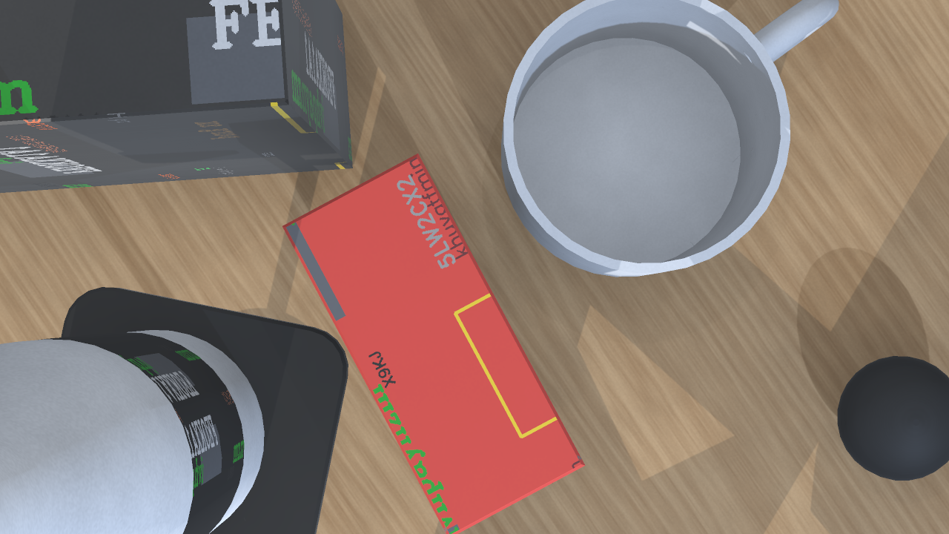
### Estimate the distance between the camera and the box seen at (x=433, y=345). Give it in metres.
About 0.427 m from the camera.

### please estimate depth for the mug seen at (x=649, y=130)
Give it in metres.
The depth is 0.608 m.

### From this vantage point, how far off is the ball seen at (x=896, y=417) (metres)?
Somewhere near 0.567 m.

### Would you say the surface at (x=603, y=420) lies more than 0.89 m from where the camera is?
No

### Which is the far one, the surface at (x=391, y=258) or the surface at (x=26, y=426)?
That would be the surface at (x=391, y=258).

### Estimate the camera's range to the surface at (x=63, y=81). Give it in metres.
0.413 m from the camera.

